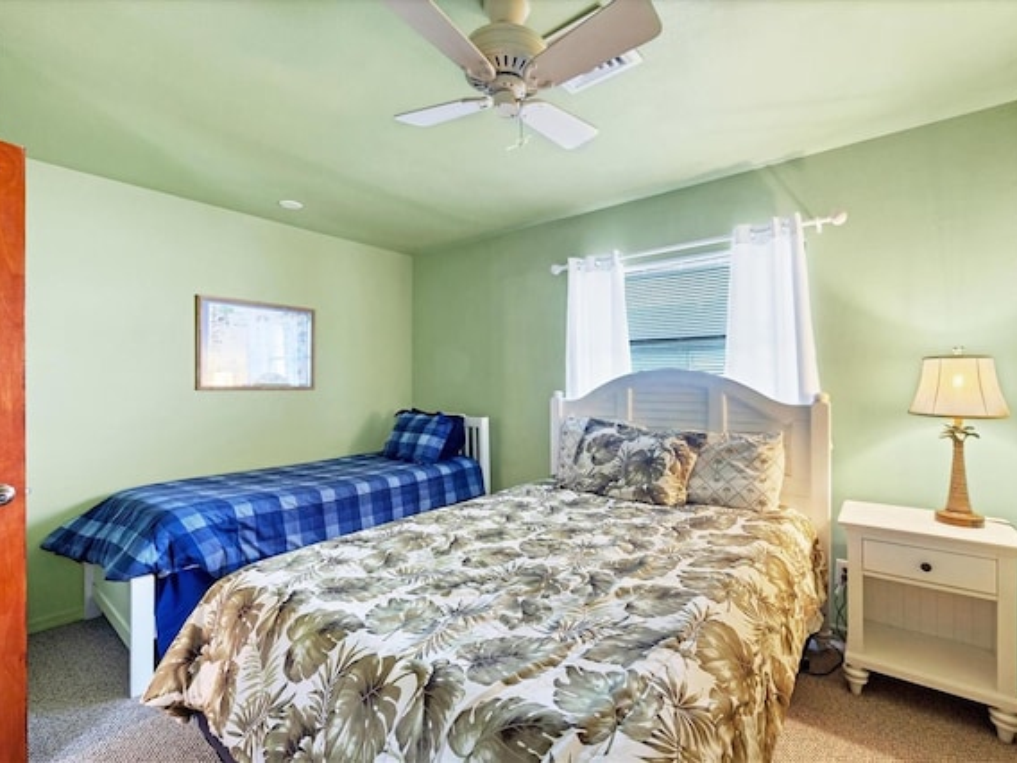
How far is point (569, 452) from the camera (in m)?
3.000
